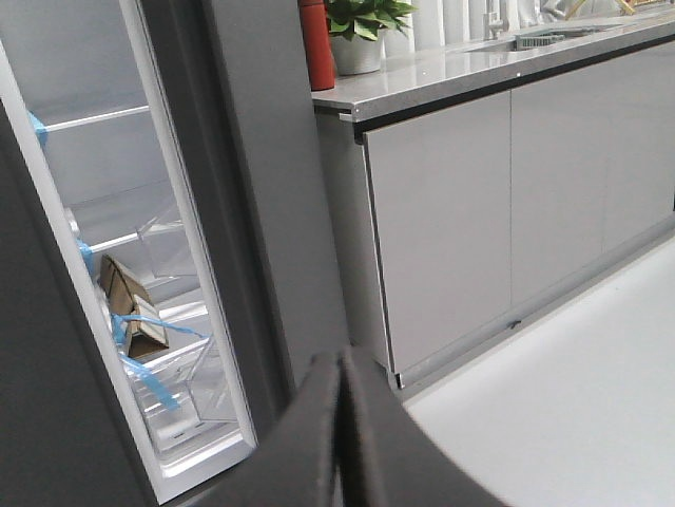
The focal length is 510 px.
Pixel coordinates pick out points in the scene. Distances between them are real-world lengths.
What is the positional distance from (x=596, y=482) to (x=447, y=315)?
1.823ft

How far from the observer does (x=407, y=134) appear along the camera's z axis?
3.948 ft

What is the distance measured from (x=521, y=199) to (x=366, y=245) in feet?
1.710

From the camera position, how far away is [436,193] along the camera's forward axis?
1.308 m

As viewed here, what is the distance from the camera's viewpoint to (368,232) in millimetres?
1252

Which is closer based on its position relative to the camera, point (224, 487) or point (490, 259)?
point (224, 487)

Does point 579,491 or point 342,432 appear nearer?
point 342,432

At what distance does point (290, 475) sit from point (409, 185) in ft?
3.936

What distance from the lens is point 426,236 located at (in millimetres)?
1323

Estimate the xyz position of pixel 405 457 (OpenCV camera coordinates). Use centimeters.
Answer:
(0.9, 3.0, 7.3)

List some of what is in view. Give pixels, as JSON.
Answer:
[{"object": "red bottle", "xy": [314, 43]}]

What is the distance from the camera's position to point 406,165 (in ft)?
4.011

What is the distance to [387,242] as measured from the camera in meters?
1.249

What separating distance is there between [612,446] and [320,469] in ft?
3.928

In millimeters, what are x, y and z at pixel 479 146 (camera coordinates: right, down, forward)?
(363, -253, 1363)

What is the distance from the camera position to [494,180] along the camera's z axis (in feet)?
4.696

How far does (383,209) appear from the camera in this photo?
1.210 meters
